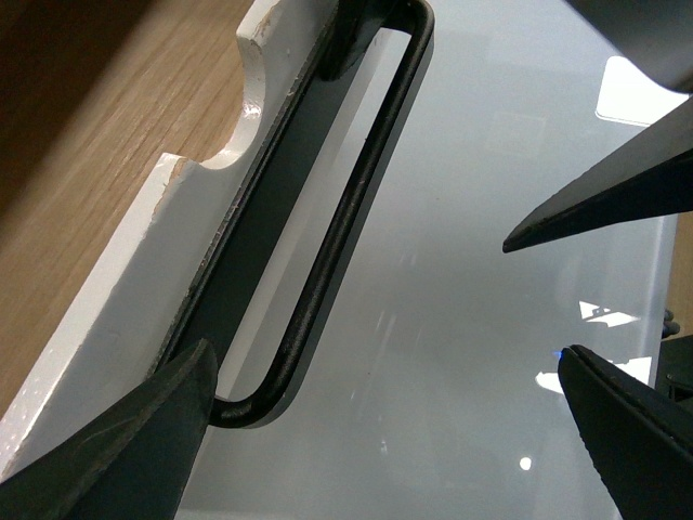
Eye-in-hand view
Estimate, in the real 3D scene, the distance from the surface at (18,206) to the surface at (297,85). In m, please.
0.146 m
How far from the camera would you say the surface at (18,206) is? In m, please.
0.193 m
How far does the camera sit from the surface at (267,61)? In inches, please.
4.9 in
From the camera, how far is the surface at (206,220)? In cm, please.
11.7 cm
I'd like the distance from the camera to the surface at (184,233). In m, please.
0.111 m
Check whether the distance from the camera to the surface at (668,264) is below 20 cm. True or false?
False
